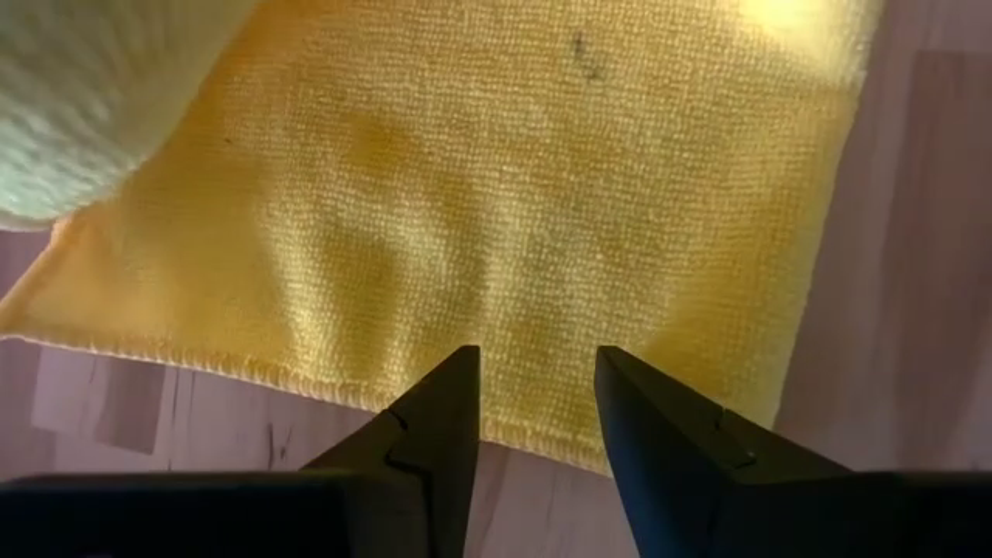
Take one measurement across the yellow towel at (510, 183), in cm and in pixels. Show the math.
Physical size ~ 16.4 cm
Edges: (189, 110), (814, 253)
Size in the image = sqrt((814 - 189)**2 + (253 - 110)**2) = 641 px
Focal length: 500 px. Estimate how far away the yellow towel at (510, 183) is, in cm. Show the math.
Distance from the camera = focal length * physical size / size in the image = 500 * 16.4 / 641 = 12.8 cm
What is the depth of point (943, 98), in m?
0.11
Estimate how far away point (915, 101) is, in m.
0.11
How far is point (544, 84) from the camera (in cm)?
12.2
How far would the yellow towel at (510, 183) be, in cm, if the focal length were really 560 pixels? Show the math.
Distance from the camera = focal length * physical size / size in the image = 560 * 16.4 / 641 = 14.3 cm
